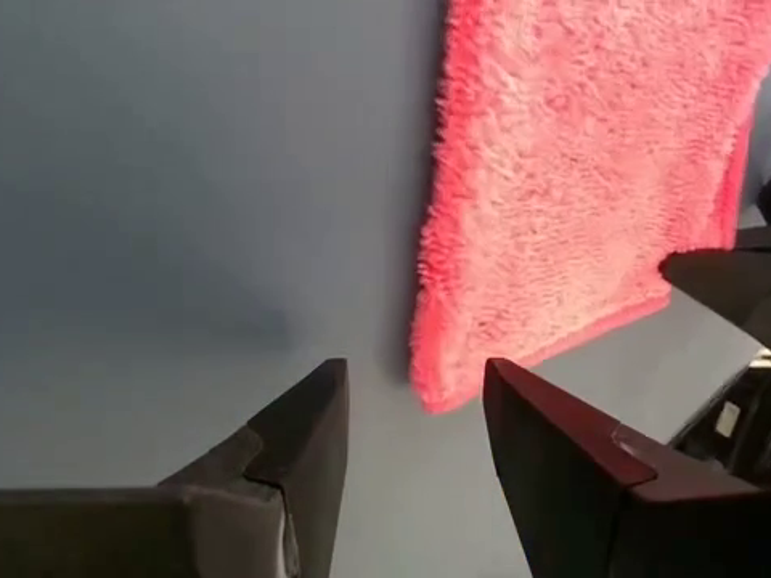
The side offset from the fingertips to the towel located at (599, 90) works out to five centimetres right.
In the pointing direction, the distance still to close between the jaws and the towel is six centimetres.
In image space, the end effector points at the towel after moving up.
